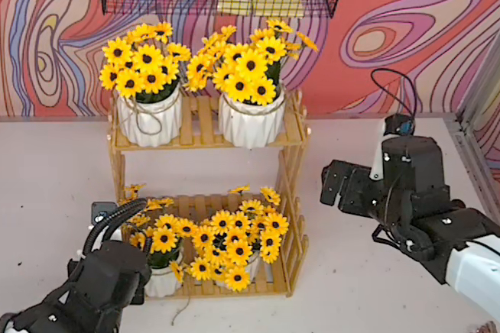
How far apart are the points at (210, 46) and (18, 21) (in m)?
0.524
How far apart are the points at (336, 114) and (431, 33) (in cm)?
25.5
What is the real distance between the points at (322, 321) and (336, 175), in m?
0.282
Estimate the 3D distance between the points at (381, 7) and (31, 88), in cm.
72.5
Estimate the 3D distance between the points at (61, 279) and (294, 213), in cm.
40.0
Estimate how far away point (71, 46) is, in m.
1.132
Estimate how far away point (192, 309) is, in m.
0.938
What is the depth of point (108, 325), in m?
0.645
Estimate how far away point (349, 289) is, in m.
0.961
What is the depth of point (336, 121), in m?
1.272
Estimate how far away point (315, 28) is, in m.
1.111
